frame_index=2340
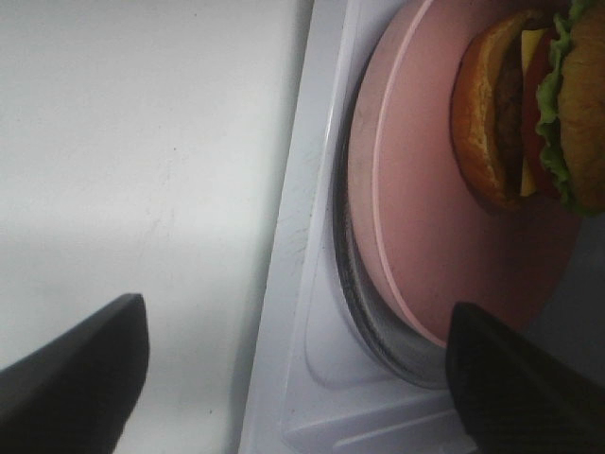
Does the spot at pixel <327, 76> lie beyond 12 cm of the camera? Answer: yep
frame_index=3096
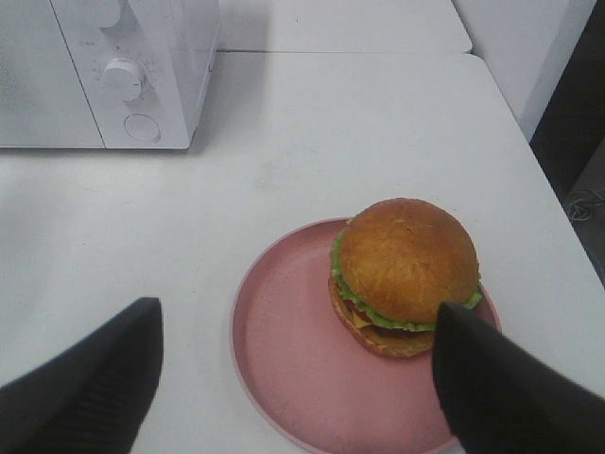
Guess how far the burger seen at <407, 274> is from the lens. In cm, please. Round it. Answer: 32
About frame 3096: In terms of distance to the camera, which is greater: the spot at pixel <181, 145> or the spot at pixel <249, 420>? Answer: spot at pixel <181, 145>
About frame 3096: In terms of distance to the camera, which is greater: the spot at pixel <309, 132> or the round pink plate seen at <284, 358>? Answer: spot at pixel <309, 132>
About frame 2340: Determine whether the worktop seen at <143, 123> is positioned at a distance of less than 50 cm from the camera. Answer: yep
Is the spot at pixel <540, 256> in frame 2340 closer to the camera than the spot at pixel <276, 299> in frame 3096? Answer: yep
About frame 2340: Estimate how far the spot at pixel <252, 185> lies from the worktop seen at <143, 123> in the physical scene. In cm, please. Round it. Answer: 6
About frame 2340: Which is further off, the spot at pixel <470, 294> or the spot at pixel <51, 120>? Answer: spot at pixel <470, 294>
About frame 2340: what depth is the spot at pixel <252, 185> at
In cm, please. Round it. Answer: 25
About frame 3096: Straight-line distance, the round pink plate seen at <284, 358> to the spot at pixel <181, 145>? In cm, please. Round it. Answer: 27
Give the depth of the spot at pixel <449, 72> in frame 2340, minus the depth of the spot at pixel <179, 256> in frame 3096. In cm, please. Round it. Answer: -19
